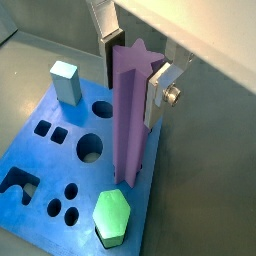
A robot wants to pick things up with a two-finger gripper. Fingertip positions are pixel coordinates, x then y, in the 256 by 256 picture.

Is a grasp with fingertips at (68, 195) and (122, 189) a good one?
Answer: No

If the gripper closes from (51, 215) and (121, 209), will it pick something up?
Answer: No

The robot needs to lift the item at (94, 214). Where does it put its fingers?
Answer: [[86, 223], [137, 220]]

